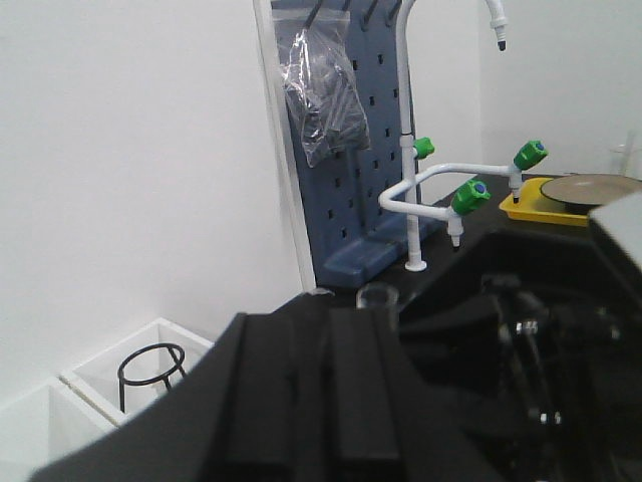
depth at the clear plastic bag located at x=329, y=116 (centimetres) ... 88
